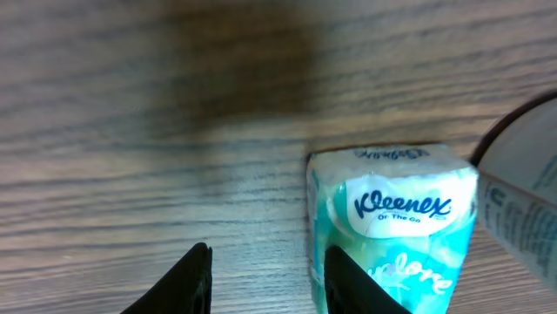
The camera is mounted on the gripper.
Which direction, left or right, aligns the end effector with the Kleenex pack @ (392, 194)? Right
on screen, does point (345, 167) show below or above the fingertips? Above
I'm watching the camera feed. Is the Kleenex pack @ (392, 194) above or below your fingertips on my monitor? Above
